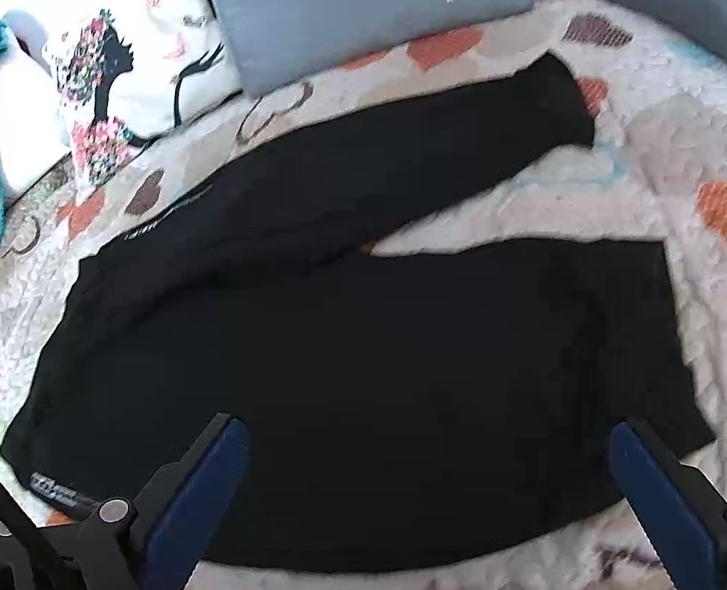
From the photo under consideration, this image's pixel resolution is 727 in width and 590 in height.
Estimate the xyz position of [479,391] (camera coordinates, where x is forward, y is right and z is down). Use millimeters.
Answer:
(176, 48, 41)

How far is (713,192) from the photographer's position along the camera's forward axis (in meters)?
0.20

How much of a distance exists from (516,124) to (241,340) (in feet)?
0.77

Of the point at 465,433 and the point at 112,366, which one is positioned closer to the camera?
the point at 465,433

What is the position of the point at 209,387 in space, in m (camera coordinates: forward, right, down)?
(0.251, -0.095, 0.056)

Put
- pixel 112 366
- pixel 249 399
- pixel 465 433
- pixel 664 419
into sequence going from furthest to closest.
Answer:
pixel 112 366 → pixel 249 399 → pixel 465 433 → pixel 664 419

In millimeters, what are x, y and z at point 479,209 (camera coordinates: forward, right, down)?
(256, 70, -52)

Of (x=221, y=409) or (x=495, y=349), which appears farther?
(x=221, y=409)

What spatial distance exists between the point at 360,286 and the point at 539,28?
0.35 metres

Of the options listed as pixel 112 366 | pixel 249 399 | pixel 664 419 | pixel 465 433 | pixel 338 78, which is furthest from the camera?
pixel 338 78

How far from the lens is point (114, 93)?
518 mm

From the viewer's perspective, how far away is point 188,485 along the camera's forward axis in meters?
0.08

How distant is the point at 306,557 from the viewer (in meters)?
0.17

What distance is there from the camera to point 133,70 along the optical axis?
50.2 centimetres

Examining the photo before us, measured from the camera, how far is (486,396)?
173mm

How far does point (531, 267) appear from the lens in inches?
7.69

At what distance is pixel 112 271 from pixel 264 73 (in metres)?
0.30

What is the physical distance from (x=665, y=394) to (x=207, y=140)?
0.55 m

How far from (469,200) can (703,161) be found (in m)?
0.16

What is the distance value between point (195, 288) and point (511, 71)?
317 mm

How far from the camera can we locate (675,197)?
20.8cm

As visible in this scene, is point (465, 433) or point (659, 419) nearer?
point (659, 419)

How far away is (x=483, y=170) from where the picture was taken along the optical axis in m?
0.27
